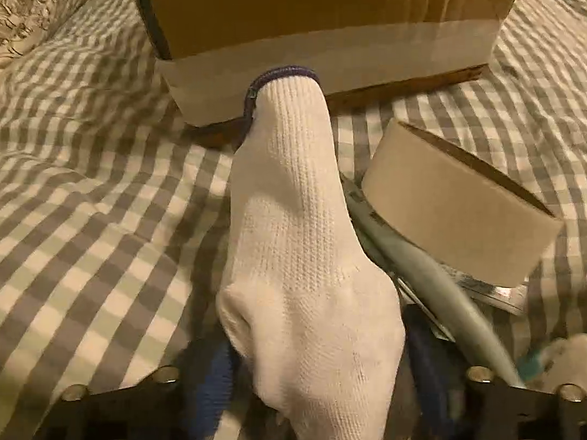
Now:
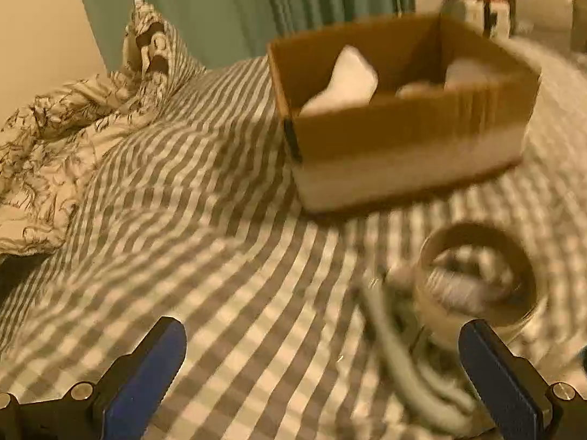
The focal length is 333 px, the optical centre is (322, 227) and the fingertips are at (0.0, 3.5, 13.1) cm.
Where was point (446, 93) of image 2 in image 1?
out of view
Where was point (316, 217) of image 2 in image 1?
[203, 135]
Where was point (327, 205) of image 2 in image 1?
[213, 115]
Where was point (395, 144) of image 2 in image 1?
[317, 23]
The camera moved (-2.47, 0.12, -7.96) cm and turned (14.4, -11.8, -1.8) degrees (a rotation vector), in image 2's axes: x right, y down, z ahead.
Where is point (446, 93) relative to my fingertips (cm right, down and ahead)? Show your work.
In image 1: out of view, so can't triangulate
Depth by eye ≈ 20.7 cm
Right of the camera ≈ 8.7 cm
Down from the camera ≈ -9.3 cm
From the fingertips = (right, down, depth) - fingertips = (8.7, -9.3, 20.7) - (0.0, 3.5, 13.1) = (8.7, -12.8, 7.6) cm
Would closing now pinch that exact spot? no
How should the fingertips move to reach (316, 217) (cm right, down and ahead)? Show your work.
In image 1: (203, 135)
Lens distortion: too large to triangulate
Depth by eye ≈ 27.9 cm
Right of the camera = (x - centre x) · depth / focal length = (316 - 322) · 27.9 / 333 = -0.5 cm
Down from the camera = (y - centre y) · depth / focal length = (217 - 227) · 27.9 / 333 = -0.8 cm
From the fingertips = (right, down, depth) - fingertips = (-0.5, -0.8, 27.9) - (0.0, 3.5, 13.1) = (-0.5, -4.3, 14.8) cm
Would closing now pinch that exact spot? no
